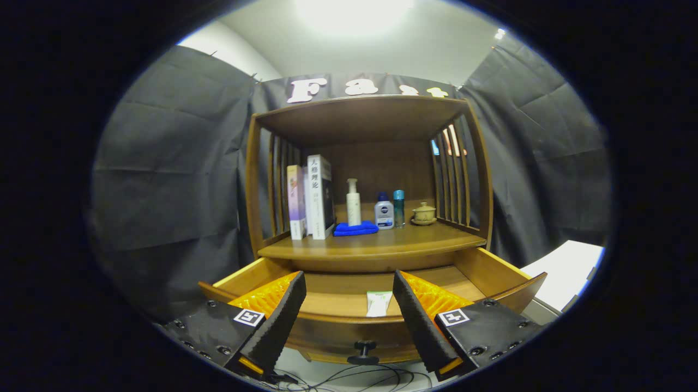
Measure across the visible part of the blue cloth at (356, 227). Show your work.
Real size ≈ 12.4 cm
Opposite edges: (335, 230), (376, 226)
Size in the image = √((376 - 335)² + (230 - 226)²) = 41 px
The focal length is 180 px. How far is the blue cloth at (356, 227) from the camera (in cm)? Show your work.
Distance = focal length · real size / size in the image = 180 · 12.4 / 41 = 54.4 cm
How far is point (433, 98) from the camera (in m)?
0.328
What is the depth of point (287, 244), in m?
0.427
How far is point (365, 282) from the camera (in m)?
0.403
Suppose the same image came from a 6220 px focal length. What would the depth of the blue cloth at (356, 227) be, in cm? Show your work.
Distance = focal length · real size / size in the image = 6220 · 12.4 / 41 = 1881.2 cm
